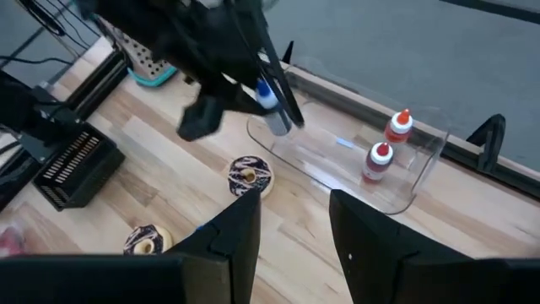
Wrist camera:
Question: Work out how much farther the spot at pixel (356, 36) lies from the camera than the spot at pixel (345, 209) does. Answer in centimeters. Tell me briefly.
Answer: 162 centimetres more distance.

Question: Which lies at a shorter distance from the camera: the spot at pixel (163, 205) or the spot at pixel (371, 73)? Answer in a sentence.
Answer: It looks like the spot at pixel (163, 205) is nearer.

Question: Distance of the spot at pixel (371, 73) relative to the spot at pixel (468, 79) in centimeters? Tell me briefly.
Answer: roughly 49 centimetres

